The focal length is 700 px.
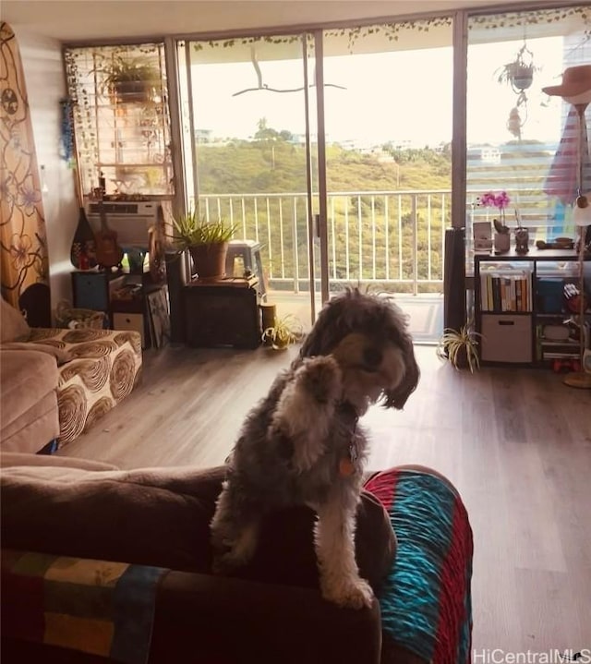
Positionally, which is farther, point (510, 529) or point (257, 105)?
point (257, 105)

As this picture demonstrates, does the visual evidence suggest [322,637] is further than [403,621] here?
No

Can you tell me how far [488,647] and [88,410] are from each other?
7.90ft

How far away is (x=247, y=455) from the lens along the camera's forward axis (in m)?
1.36

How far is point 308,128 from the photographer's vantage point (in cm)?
505

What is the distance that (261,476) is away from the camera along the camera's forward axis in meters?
1.33

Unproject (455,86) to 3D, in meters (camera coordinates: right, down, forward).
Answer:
(1.07, -1.64, 4.69)

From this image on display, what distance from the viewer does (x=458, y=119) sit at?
15.4 feet

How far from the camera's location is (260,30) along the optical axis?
496 cm

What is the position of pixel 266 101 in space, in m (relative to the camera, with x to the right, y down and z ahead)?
(-0.21, -1.68, 5.12)

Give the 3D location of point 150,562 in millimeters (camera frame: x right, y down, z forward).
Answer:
(-246, 393, 1196)

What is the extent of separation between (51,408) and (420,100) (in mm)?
3486

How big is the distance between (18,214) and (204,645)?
13.7 ft

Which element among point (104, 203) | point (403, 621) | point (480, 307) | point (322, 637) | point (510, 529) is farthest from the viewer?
point (104, 203)

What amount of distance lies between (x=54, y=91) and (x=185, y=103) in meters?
0.96

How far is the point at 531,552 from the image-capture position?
2445 millimetres

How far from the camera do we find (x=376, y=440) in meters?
3.46

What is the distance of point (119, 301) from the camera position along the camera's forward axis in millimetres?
5180

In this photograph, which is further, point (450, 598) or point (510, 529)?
point (510, 529)

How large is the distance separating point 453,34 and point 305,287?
2036 mm

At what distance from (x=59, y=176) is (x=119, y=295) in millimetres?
992

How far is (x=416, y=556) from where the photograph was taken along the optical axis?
142 cm

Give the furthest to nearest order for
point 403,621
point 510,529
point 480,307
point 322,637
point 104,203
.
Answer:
1. point 104,203
2. point 480,307
3. point 510,529
4. point 403,621
5. point 322,637
